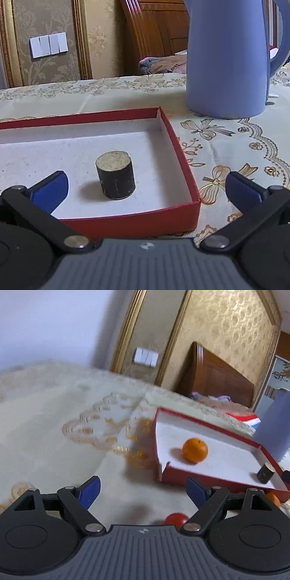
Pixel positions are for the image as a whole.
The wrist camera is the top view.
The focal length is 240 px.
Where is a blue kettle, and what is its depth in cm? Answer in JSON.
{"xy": [230, 49], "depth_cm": 34.1}
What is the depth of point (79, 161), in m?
0.276
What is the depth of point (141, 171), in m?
0.255
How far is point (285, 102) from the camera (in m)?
0.409
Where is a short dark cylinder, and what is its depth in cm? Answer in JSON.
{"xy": [116, 175], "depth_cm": 20.3}
